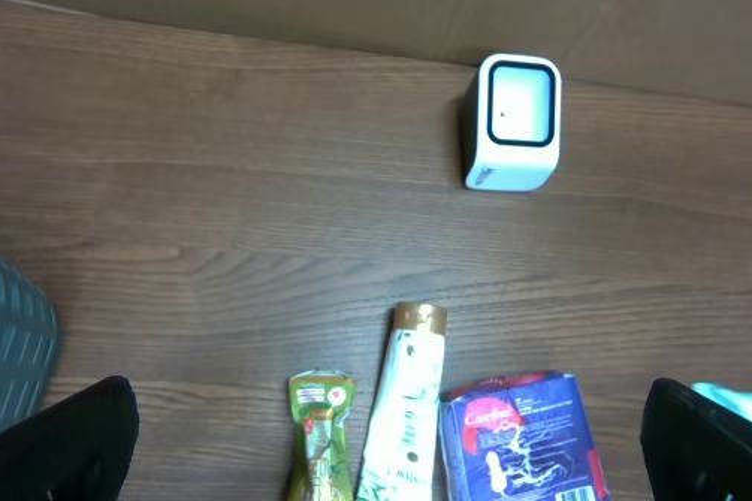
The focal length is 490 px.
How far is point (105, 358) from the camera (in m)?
0.422
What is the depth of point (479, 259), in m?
0.511
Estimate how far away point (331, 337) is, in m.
0.461
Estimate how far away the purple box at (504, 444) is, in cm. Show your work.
Actual size ≈ 12.6 cm
Edge pixels: (442, 452), (589, 434)
Size in pixels = sqrt((589 - 442)^2 + (452 - 434)^2) = 148 px
Depth = focal length * actual size / size in pixels = 490 * 12.6 / 148 = 41.7 cm
